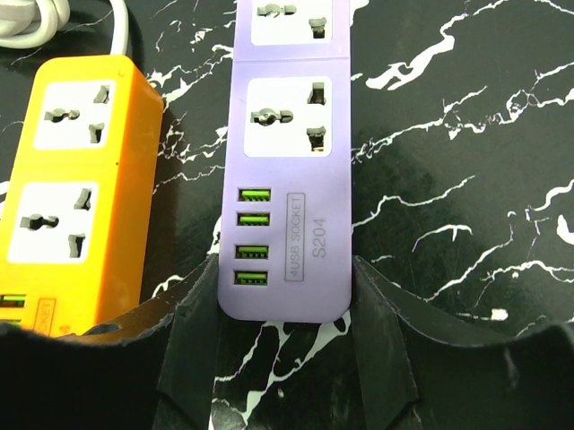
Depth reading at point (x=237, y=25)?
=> The depth is 14.6 centimetres.
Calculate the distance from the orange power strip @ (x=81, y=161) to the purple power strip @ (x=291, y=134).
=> About 9.1 centimetres, straight-line.
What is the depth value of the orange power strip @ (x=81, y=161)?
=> Maybe 14.8 centimetres.
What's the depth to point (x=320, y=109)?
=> I'd estimate 13.6 centimetres.
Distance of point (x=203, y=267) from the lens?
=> About 12.8 centimetres from the camera.
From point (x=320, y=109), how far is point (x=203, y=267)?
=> About 7.4 centimetres.
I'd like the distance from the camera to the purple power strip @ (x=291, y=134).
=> Its depth is about 13.5 centimetres.
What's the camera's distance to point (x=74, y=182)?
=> Maybe 14.6 centimetres.
